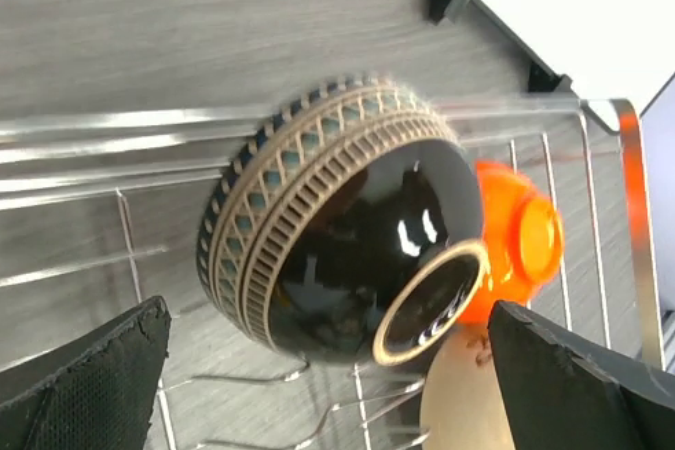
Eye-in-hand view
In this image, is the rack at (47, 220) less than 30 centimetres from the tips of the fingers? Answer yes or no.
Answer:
Yes
